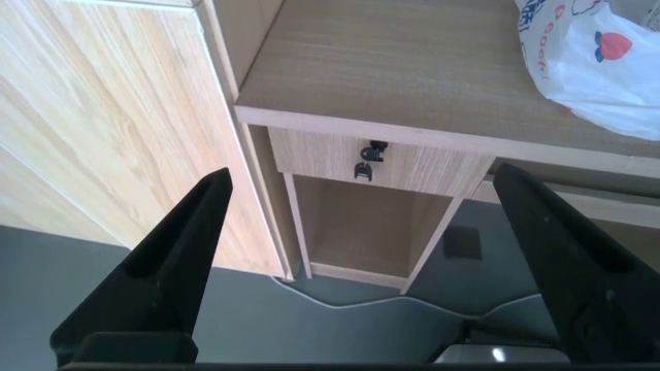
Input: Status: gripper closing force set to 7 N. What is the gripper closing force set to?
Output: The gripper closing force is set to 7 N.
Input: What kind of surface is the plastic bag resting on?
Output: It is resting on a flat wood-grain desk or tabletop.
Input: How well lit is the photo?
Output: Fairly dim, but clear enough
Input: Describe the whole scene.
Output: The camera looks down at wooden furniture standing on a grey floor, with a pale wood panel on the left and a wood-grain surface above an open compartment. A white plastic bag with a red fruit print lies at the upper right, and two small black items sit on the front of the furniture. Dark gripper fingers frame the view on both sides, and a pale cable runs along the floor.
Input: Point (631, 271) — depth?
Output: Looks like 0.080 m.
